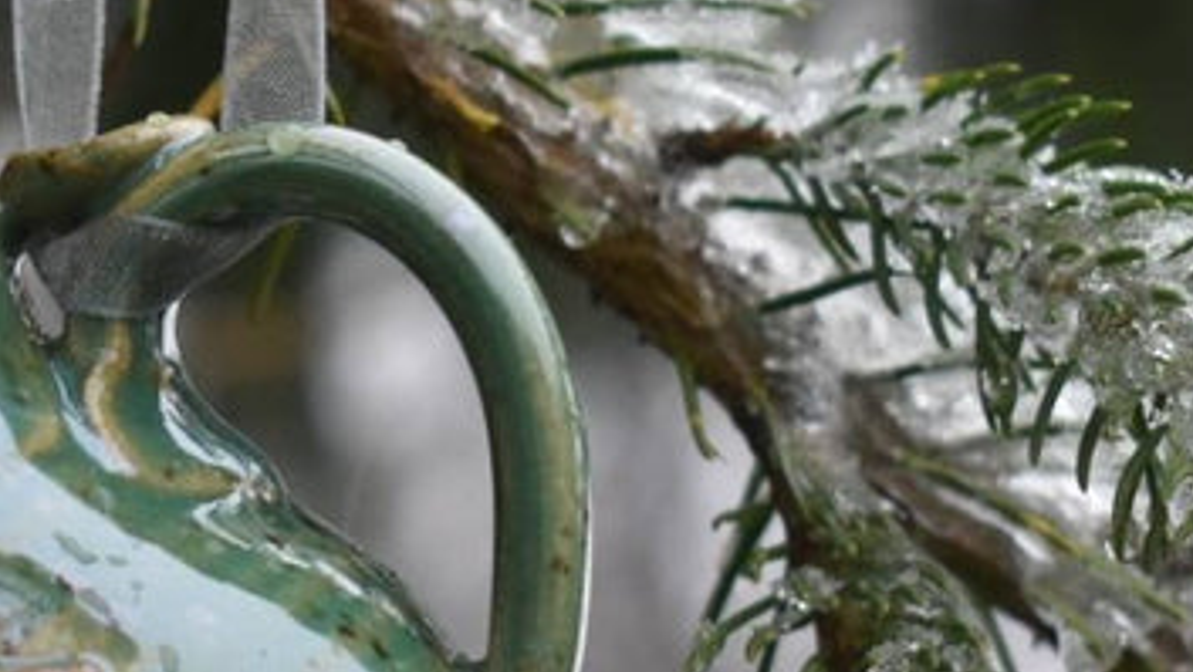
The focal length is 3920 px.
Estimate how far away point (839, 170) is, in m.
0.23
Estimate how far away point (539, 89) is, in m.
0.24
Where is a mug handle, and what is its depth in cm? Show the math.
Position in the image: (457, 281)
Edge pixels: (170, 123), (579, 653)
Apparent size = sqrt((579 - 170)^2 + (653 - 123)^2) = 669 px
True size ≈ 3.8 cm
Depth = focal length * true size / apparent size = 3920 * 3.8 / 669 = 22.3 cm
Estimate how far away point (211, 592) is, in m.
0.22
